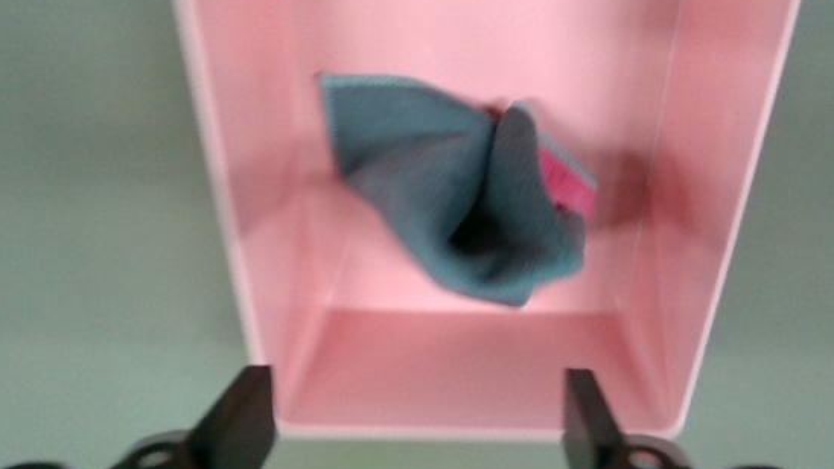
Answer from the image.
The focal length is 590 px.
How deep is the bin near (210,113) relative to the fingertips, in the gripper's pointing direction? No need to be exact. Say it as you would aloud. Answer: One hundred two millimetres.
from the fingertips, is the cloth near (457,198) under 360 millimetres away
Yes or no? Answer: Yes.
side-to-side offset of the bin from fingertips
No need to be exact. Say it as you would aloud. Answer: Ninety-eight millimetres left.
